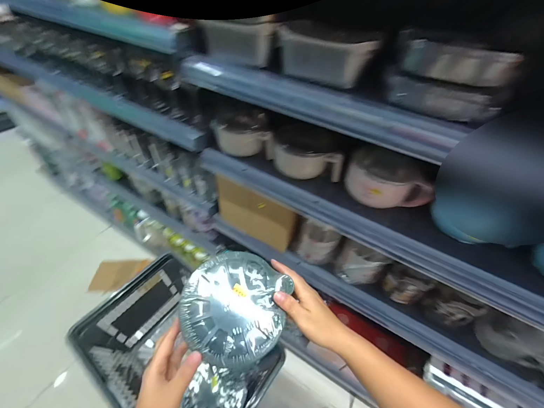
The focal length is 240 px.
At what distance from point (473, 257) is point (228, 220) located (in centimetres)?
67.5

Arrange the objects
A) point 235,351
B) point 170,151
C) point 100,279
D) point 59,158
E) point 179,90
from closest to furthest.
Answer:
point 235,351 < point 179,90 < point 170,151 < point 100,279 < point 59,158

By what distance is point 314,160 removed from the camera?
0.59 metres

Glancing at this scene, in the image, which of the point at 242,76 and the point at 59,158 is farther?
the point at 59,158

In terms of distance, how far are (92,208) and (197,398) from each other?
5.286ft

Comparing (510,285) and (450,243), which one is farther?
(450,243)

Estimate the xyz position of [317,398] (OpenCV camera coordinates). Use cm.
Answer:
(19.9, 85.6, 104.4)

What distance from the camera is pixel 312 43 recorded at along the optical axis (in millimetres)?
425

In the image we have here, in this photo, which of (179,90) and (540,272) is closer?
(540,272)

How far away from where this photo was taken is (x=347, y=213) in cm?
55.6

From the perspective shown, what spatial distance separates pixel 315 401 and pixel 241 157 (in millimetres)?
1088

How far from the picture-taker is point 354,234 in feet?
1.82

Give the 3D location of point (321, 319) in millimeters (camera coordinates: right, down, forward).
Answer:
(70, 162, 330)

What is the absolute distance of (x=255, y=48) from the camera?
0.48 meters

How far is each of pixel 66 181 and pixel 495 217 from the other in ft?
7.07

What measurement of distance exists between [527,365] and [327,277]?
19.10 inches

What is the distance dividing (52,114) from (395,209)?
141.1 cm

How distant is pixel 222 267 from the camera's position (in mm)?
342

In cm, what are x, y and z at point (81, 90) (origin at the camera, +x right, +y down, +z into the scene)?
(-69.9, -41.8, 86.9)

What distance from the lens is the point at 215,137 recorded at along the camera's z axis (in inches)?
26.15

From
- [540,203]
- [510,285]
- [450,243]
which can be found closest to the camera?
[540,203]

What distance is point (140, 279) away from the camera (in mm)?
692

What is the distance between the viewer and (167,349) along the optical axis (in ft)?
1.02
